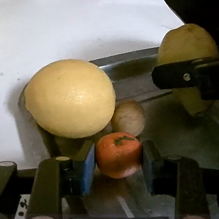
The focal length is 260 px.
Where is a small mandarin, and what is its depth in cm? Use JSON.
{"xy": [118, 154], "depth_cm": 14.0}
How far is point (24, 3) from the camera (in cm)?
36.8
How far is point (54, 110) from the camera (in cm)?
16.1
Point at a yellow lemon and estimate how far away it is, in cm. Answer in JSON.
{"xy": [71, 98], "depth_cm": 16.1}
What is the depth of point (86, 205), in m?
0.147
